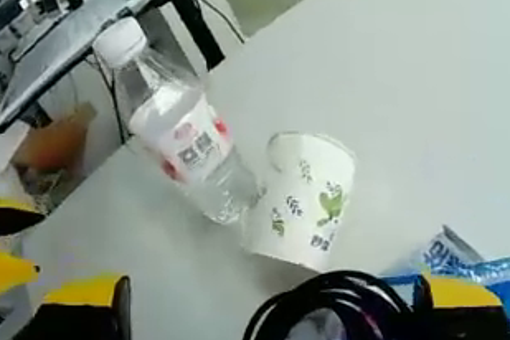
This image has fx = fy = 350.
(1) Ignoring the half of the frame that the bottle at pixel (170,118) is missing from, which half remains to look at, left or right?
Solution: left
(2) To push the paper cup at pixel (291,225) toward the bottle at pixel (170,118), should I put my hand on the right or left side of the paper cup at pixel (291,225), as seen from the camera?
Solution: right
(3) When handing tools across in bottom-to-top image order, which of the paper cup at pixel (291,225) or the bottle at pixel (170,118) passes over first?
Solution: the paper cup
